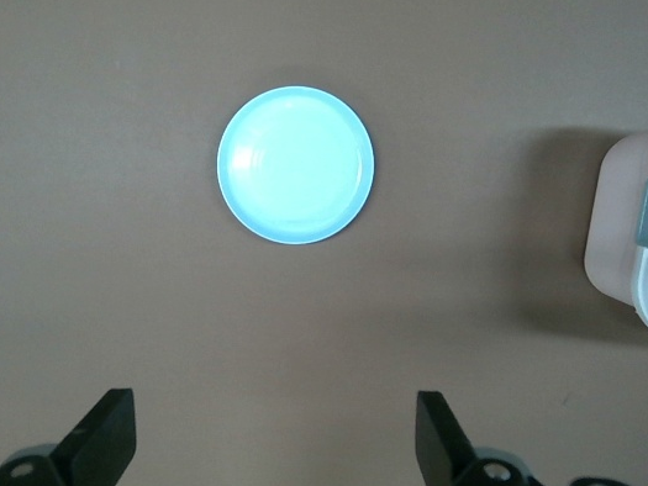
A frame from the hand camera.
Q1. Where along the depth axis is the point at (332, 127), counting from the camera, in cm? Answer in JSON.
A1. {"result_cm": 57.2}

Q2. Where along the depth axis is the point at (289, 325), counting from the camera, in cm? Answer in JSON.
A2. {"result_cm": 60.3}

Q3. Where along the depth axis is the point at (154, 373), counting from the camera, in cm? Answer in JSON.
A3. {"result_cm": 60.5}

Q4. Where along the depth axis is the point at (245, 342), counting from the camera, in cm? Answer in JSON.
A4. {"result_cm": 60.4}

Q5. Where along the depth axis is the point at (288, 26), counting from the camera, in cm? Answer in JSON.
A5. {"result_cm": 56.6}

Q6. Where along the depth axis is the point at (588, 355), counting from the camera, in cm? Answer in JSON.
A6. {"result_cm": 61.7}

